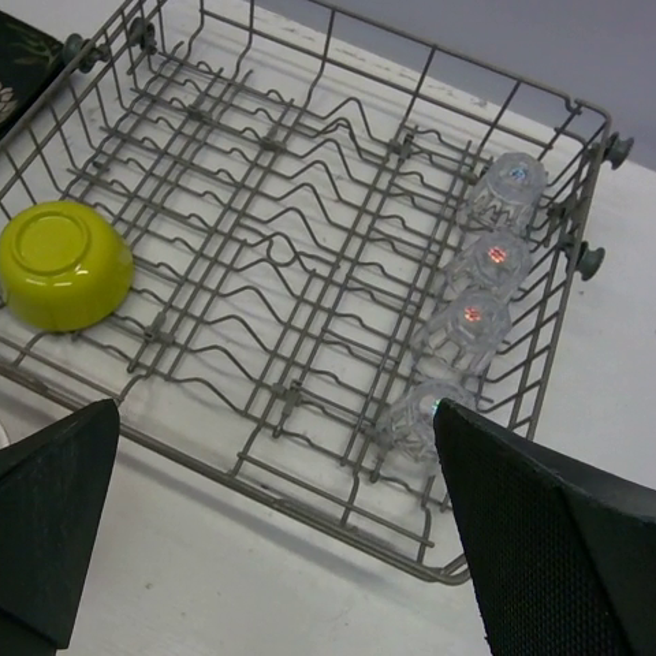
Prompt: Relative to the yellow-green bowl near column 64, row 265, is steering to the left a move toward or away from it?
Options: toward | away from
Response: toward

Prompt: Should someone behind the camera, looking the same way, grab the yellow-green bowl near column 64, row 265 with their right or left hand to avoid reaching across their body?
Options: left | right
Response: left

